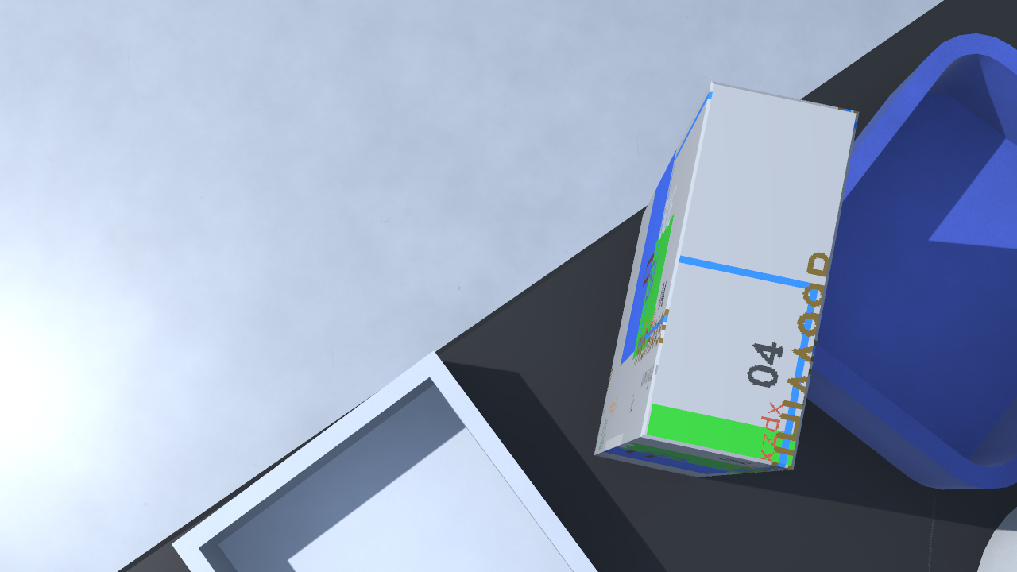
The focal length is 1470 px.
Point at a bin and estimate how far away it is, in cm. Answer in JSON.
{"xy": [930, 275], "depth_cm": 52.4}
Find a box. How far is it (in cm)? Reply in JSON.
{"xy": [729, 288], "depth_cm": 35.0}
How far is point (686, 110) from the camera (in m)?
1.195
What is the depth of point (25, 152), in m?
1.188
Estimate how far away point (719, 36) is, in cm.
120.4
